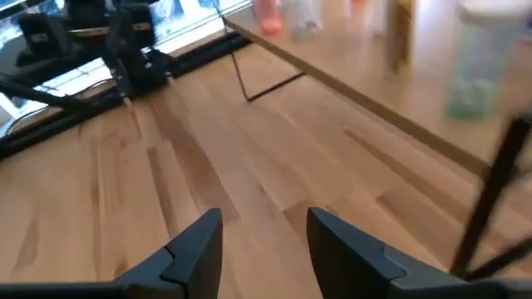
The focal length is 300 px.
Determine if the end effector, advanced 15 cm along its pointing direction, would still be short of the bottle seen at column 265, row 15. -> Yes
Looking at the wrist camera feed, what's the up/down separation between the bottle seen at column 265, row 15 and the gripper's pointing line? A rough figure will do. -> 10 cm up
